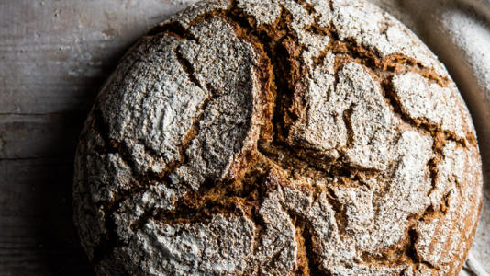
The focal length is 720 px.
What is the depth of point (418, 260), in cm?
37.7
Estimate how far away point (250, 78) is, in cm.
36.7
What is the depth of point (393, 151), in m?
0.37
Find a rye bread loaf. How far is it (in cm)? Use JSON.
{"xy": [278, 179], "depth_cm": 35.8}
